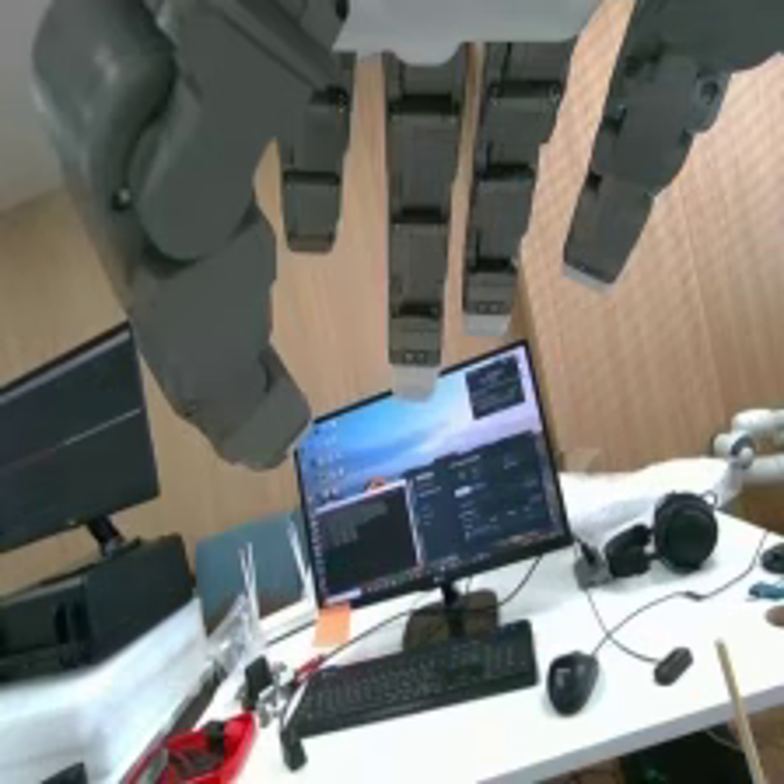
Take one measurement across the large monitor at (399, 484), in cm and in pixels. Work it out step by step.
Real size: about 51.6 cm
Edges: (307, 508), (548, 447)
Size in the image = sqrt((548 - 307)^2 + (508 - 447)^2) = 249 px
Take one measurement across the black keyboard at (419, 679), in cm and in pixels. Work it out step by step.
Real size: about 42.2 cm
Edges: (299, 709), (534, 651)
Size in the image = sqrt((534 - 299)^2 + (709 - 651)^2) = 242 px
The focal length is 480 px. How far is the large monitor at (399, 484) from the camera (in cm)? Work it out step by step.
Depth = focal length * real size / size in the image = 480 * 51.6 / 249 = 99.5 cm
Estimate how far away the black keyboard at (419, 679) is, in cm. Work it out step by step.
Depth = focal length * real size / size in the image = 480 * 42.2 / 242 = 83.7 cm
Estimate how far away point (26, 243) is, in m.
2.888
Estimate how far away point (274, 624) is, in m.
1.285
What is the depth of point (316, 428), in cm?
106.4
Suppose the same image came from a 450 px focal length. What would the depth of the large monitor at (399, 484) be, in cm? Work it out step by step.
Depth = focal length * real size / size in the image = 450 * 51.6 / 249 = 93.3 cm
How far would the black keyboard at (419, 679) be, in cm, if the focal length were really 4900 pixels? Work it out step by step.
Depth = focal length * real size / size in the image = 4900 * 42.2 / 242 = 854.5 cm
